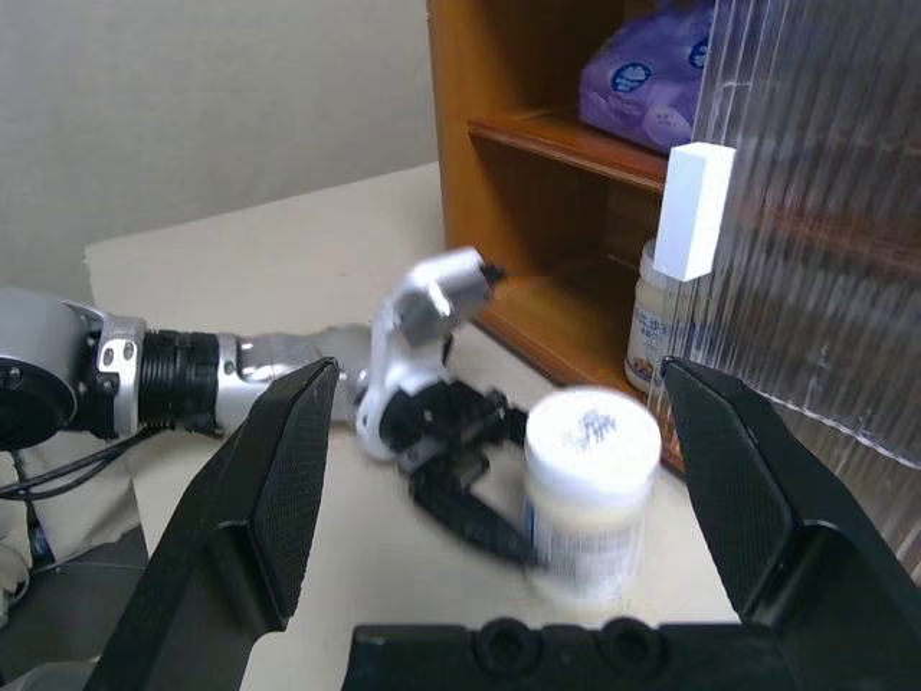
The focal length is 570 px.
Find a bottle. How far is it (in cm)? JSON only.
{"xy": [593, 439], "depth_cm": 21.6}
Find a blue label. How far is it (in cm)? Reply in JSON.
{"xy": [631, 75], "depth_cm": 27.9}
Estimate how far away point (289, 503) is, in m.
0.082
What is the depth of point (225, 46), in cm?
82.7
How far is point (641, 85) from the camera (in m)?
0.273
